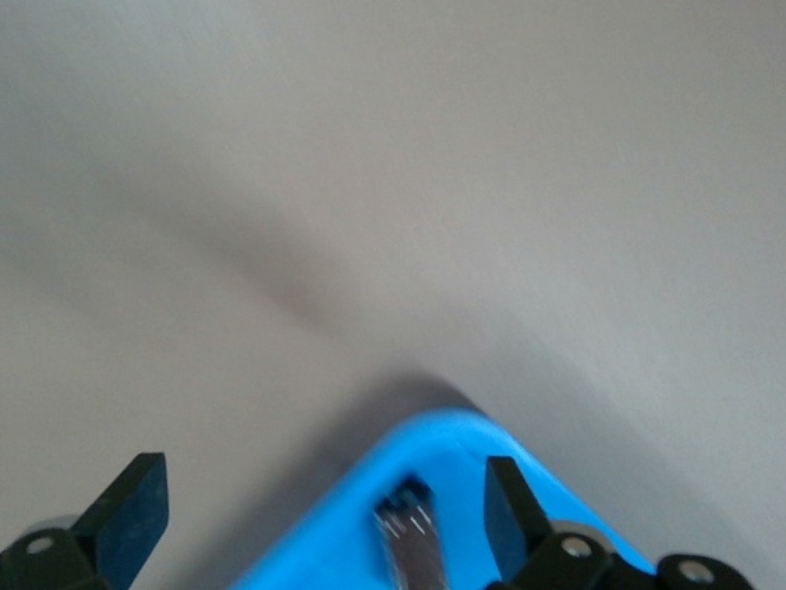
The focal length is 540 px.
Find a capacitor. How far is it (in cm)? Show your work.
Location: (413, 568)
Opposite edges: (387, 553), (439, 541)
Apparent size = √((439 − 387)² + (553 − 541)²) = 53 px
Real size ≈ 2.4 cm
Depth = focal length × real size / apparent size = 540 × 2.4 / 53 = 24.5 cm
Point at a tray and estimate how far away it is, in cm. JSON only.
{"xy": [467, 449], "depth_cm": 26.2}
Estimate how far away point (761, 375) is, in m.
0.271
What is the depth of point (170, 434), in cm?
25.6
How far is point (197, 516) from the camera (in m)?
0.265
